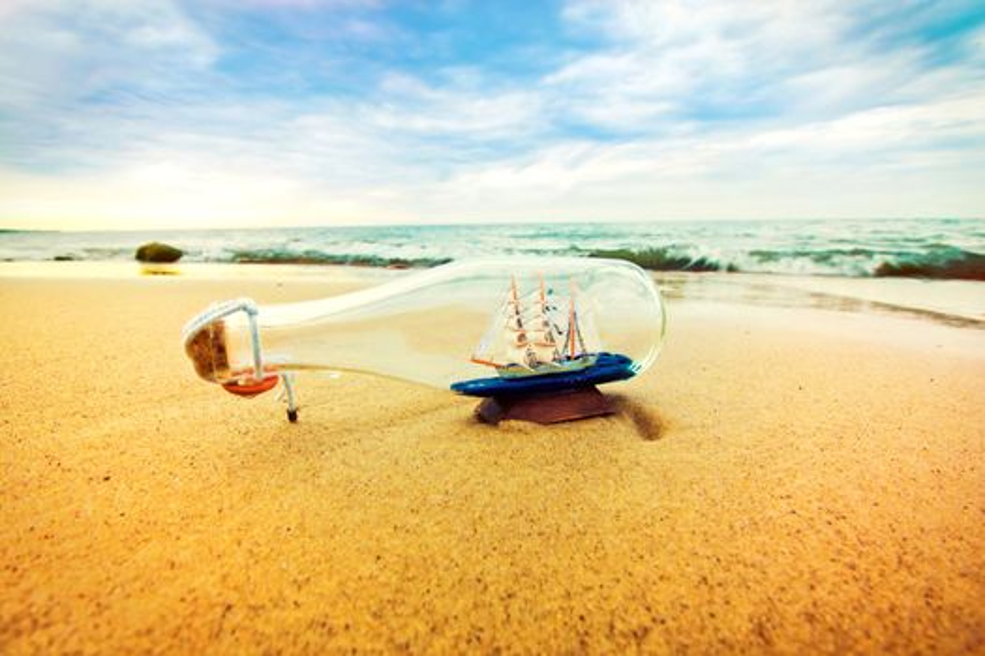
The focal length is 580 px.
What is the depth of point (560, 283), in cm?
19.1
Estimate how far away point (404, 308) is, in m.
0.174
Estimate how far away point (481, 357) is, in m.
0.186
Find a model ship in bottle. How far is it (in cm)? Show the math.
Position in the image: (543, 347)
Opposite edges: (475, 351), (629, 358)
Size in pixels = √((629 − 475)² + (358 − 351)²) = 154 px
Real size ≈ 5.0 cm
Distance = focal length × real size ÷ size in pixels = 580 × 5.0 ÷ 154 = 18.8 cm
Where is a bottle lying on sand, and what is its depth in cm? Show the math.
Position in the image: (447, 330)
Opposite edges: (188, 345), (665, 315)
Size in pixels = √((665 − 188)² + (345 − 315)²) = 478 px
Real size ≈ 15.1 cm
Distance = focal length × real size ÷ size in pixels = 580 × 15.1 ÷ 478 = 18.3 cm
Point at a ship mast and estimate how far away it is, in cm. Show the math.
Position in the image: (571, 323)
Opposite edges: (571, 282), (571, 358)
Size in pixels = 358 − 282 = 76 px
Real size ≈ 2.5 cm
Distance = focal length × real size ÷ size in pixels = 580 × 2.5 ÷ 76 = 19.1 cm
